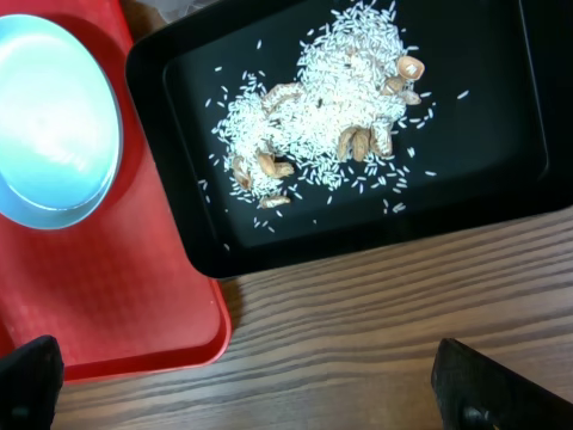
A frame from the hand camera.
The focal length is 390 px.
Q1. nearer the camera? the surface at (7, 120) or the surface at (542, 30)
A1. surface at (542, 30)

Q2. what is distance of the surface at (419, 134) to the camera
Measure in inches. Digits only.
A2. 11.1

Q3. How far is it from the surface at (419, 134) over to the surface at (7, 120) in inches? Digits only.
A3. 14.3

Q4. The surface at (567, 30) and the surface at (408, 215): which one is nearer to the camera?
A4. surface at (567, 30)

